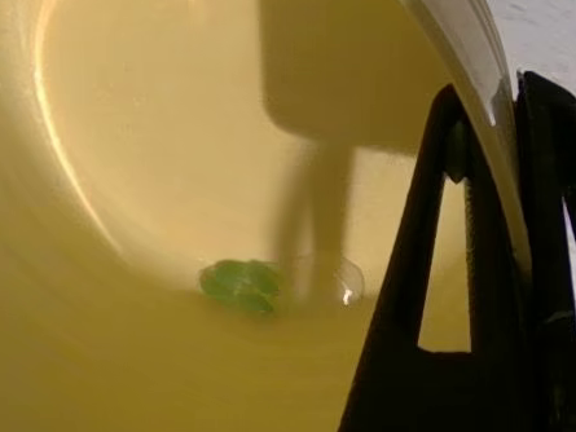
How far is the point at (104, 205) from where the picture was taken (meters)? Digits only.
0.206
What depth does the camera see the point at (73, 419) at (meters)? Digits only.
0.188
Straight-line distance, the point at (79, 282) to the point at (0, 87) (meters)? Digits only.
0.047
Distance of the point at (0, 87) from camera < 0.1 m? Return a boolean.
False
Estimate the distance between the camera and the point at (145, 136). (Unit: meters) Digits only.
0.196
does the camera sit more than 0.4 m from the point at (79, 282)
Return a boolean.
False
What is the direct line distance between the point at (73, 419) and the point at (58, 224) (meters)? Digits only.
0.045
